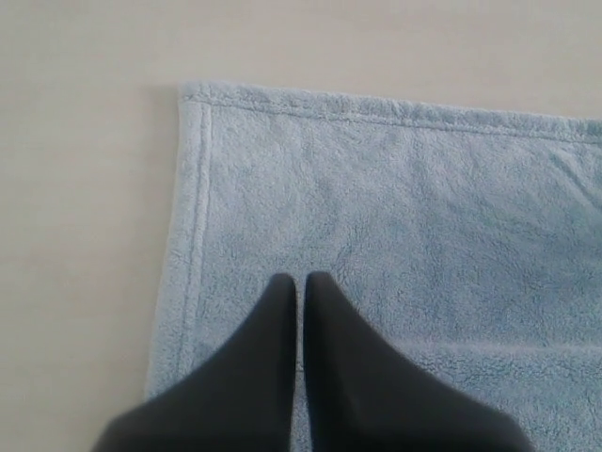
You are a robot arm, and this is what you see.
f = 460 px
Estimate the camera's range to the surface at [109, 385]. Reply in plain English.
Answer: Relative to the camera, the surface at [109, 385] sits at a depth of 22.5 cm.
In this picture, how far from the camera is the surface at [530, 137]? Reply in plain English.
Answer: The surface at [530, 137] appears at a camera distance of 34.7 cm.
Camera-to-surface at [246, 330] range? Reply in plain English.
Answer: The surface at [246, 330] is at a depth of 8.7 cm.
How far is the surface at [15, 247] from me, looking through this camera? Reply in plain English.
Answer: Seen from the camera, the surface at [15, 247] lies at a depth of 24.7 cm.
